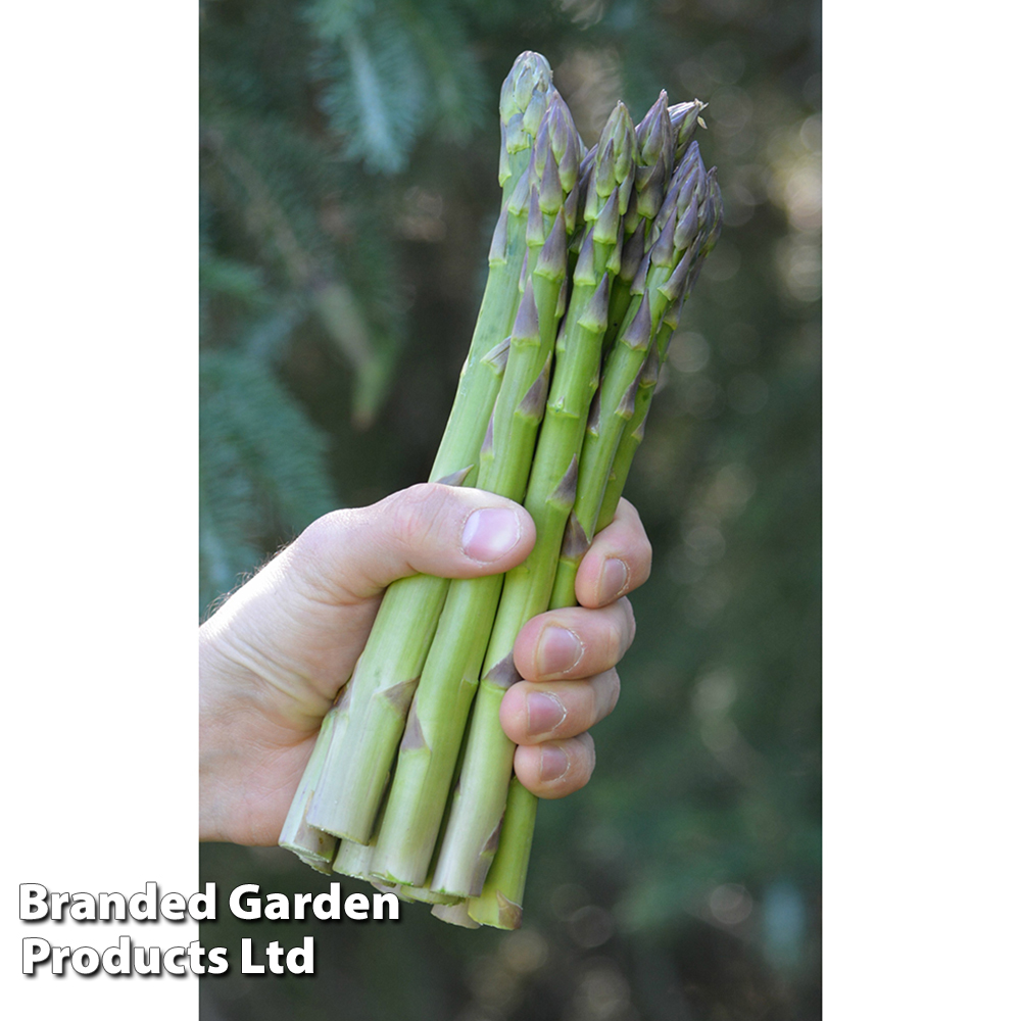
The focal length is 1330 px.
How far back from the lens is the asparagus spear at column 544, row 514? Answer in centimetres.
Approximately 34.7 cm
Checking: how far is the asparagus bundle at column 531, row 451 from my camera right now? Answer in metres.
Approximately 0.348 m
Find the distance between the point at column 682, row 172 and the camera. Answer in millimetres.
Approximately 366 mm
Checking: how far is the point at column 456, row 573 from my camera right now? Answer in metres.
Approximately 0.342 m
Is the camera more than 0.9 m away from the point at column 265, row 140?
Nope
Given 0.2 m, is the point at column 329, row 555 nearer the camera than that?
Nope
